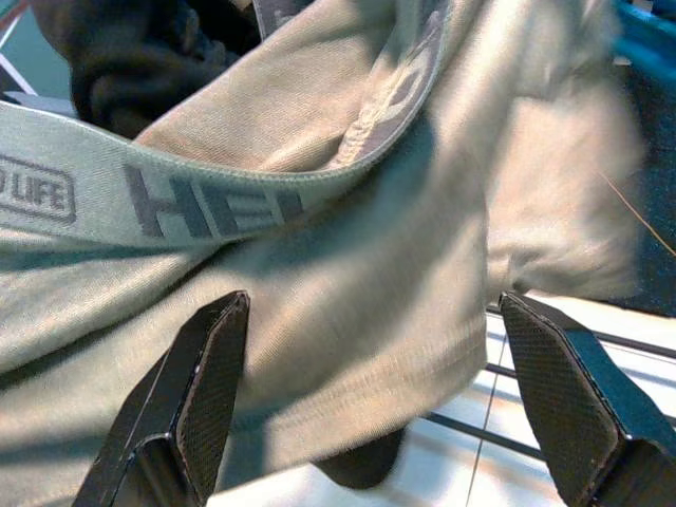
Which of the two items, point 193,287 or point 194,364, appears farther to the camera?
point 193,287

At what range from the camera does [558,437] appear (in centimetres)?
8.3

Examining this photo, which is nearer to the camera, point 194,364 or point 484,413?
point 194,364

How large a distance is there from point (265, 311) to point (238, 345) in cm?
1.6

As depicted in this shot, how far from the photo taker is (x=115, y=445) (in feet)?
0.223

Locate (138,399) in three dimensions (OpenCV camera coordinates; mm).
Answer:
(-35, 28, 75)

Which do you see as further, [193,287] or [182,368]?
[193,287]

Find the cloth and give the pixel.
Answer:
(349, 254)

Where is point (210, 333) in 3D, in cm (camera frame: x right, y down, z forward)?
(-2.6, 1.8, 8.8)

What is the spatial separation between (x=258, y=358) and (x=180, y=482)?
1.54 inches

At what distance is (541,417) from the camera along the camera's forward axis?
9.1 centimetres

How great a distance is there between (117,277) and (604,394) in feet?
0.369

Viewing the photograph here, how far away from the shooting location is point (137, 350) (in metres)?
0.111

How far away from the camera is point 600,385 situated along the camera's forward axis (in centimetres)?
7.4

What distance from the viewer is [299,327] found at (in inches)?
4.35

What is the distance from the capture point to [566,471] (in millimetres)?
80

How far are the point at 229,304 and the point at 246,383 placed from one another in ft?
0.074

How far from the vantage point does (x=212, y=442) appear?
0.273 ft
